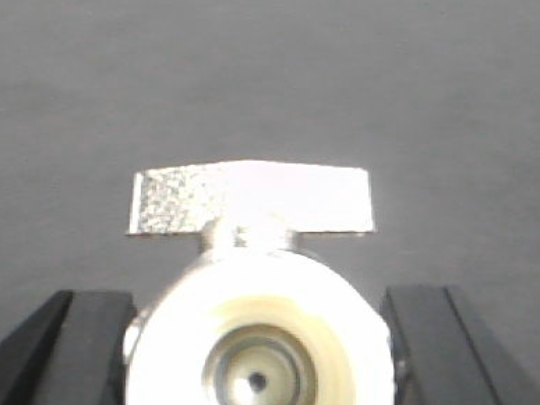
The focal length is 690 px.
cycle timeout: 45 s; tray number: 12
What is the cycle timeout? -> The cycle timeout is 45 s.
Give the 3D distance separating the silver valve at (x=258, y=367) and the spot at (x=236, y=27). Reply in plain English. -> The estimated distance from the spot at (x=236, y=27) to the silver valve at (x=258, y=367) is 61.7 cm.
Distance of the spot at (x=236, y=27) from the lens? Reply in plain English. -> From where the picture was taken, the spot at (x=236, y=27) is about 69.4 cm away.
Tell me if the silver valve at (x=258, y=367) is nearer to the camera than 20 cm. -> yes
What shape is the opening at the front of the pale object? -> Round
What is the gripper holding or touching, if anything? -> A pale, rounded valve is between the gripper's dark fingers, though it isn't clear whether they are touching it.
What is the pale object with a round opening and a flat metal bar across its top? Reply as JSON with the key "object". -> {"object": "valve"}
